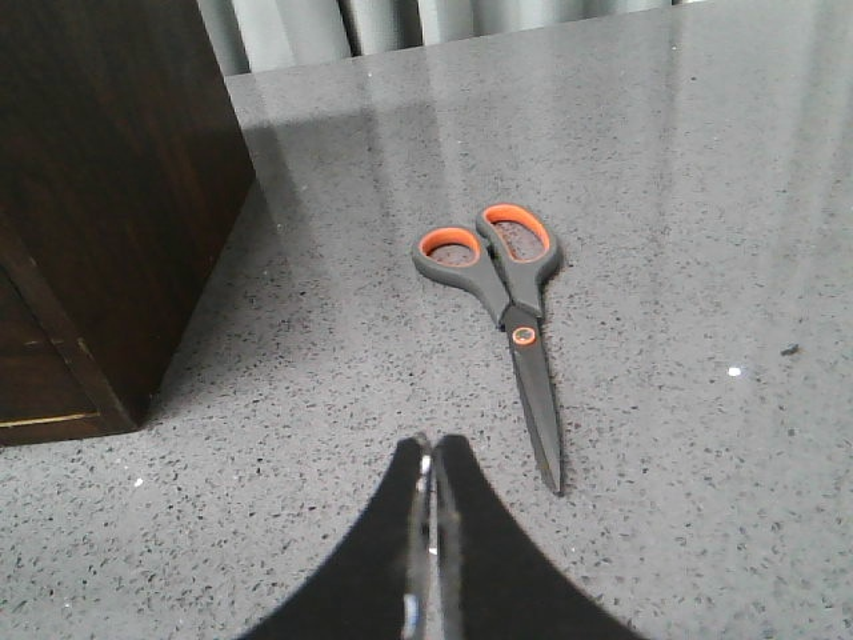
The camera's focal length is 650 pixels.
Prompt: The scissors @ x=504, y=279, left of the hand or right of it? Reply in plain English.
Response: It's right for the scissors @ x=504, y=279.

Prompt: Along the approach vector, what's the offset from the TCP to the scissors @ x=504, y=279? [centimetres] No need to be exact. Reply in plain English.
Response: Looks like 23 centimetres.

